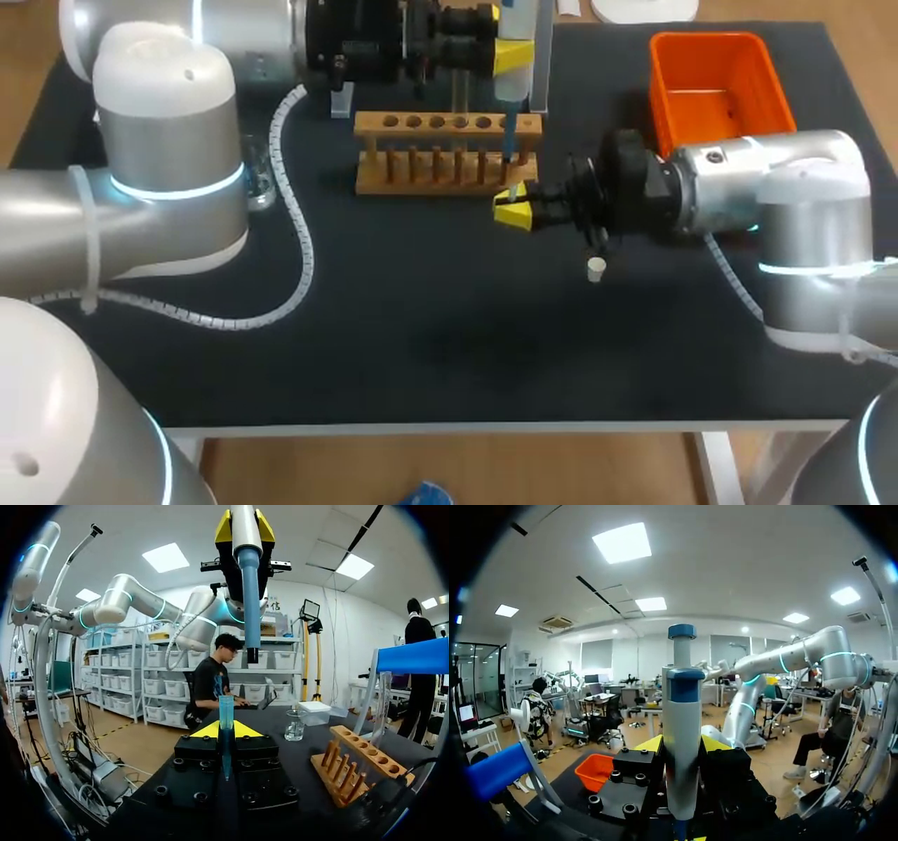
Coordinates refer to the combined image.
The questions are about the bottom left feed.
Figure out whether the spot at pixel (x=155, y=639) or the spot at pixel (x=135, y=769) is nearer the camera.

The spot at pixel (x=135, y=769).

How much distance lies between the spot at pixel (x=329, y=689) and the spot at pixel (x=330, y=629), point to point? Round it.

Approximately 1.1 m.

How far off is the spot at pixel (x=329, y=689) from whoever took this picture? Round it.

Approximately 2.1 m.

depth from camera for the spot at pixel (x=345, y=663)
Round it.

Approximately 2.1 m.

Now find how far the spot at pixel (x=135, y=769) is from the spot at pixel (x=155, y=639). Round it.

Approximately 1.9 m.

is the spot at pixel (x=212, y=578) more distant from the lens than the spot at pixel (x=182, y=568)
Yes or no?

Yes.

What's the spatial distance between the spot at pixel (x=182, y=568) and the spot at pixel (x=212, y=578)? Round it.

Approximately 0.6 m.

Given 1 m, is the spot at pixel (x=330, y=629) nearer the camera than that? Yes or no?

No.

